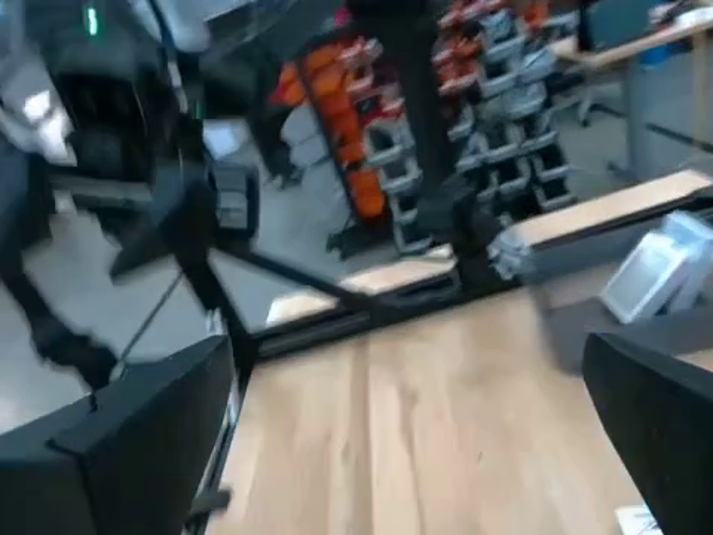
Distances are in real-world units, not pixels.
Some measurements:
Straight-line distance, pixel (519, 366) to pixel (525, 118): 1853 mm.
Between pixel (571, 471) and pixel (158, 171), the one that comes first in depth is pixel (158, 171).
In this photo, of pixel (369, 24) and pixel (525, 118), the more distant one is pixel (525, 118).
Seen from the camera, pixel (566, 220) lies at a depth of 769 mm.
